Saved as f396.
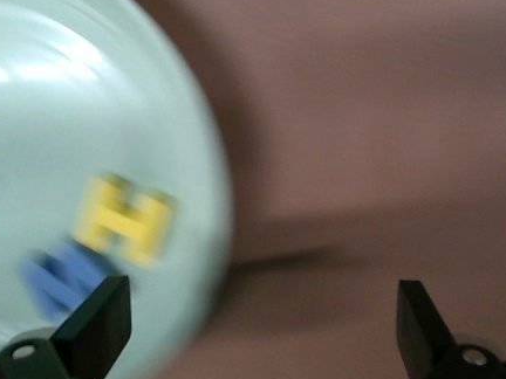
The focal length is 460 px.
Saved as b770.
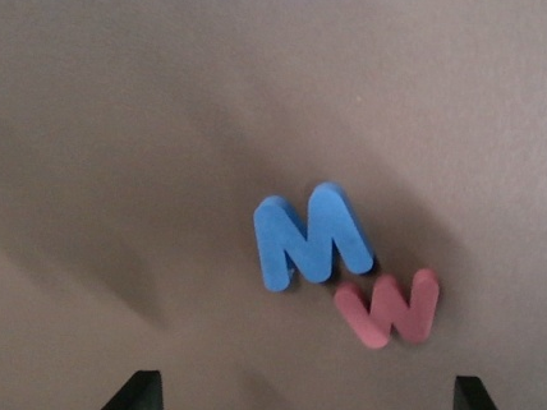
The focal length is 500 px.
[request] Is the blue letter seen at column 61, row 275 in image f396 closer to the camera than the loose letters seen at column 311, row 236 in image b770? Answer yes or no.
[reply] no
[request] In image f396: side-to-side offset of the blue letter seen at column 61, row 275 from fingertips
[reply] 9.1 cm left
